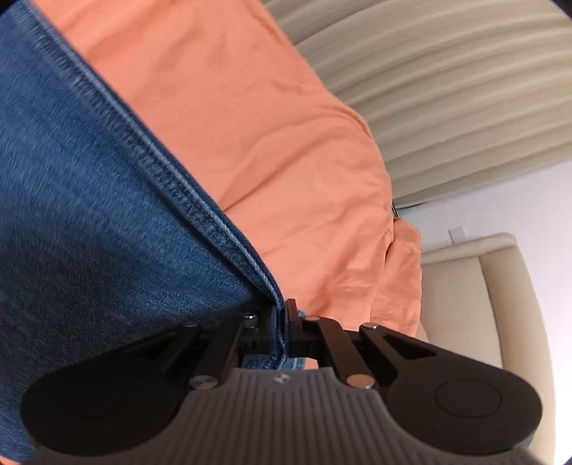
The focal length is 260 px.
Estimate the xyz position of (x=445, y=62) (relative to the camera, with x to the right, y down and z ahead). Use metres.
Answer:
(0.722, -0.779, 0.781)

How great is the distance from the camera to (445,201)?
1474mm

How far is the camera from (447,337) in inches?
34.60

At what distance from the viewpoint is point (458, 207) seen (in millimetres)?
1390

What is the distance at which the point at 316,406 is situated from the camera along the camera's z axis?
0.155ft

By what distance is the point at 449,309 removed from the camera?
96.0 cm

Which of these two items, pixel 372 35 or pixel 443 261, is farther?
pixel 443 261

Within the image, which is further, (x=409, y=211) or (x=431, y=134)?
(x=409, y=211)

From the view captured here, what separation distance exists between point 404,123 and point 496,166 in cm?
71.8

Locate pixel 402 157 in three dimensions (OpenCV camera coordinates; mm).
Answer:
(685, -465, 1317)

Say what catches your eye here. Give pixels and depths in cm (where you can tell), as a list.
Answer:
- beige chair [483, 304]: 87.8 cm
- jeans [89, 215]

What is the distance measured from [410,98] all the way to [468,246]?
79.3 centimetres

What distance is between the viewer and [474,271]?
1010 millimetres

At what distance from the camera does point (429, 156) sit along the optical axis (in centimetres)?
126.7

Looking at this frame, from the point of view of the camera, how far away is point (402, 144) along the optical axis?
1.24 m

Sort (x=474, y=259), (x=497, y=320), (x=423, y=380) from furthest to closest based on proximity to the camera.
(x=474, y=259) > (x=497, y=320) > (x=423, y=380)

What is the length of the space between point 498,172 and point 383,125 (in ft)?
2.75

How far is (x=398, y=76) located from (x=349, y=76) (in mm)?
229
